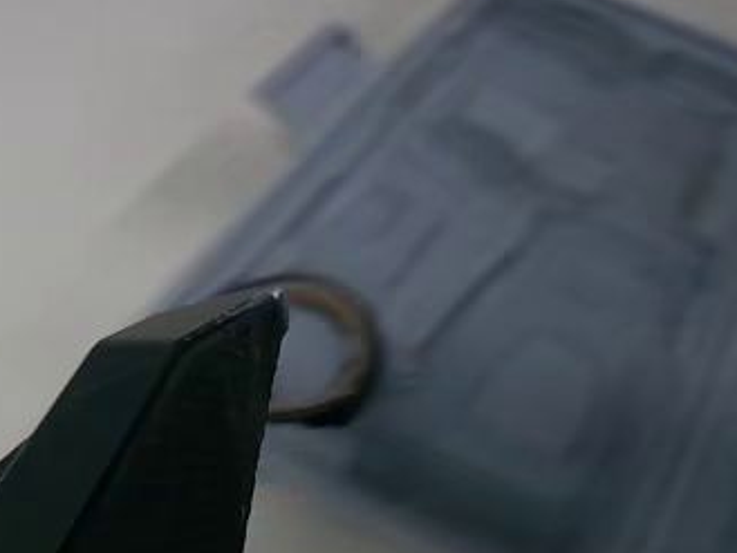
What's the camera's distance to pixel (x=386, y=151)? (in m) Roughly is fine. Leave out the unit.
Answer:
0.26
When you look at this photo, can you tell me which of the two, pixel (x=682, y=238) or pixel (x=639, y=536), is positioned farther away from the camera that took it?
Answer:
pixel (x=682, y=238)
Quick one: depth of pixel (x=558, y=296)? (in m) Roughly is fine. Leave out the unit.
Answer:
0.23
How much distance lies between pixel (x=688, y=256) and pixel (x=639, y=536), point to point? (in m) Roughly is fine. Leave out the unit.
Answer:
0.09
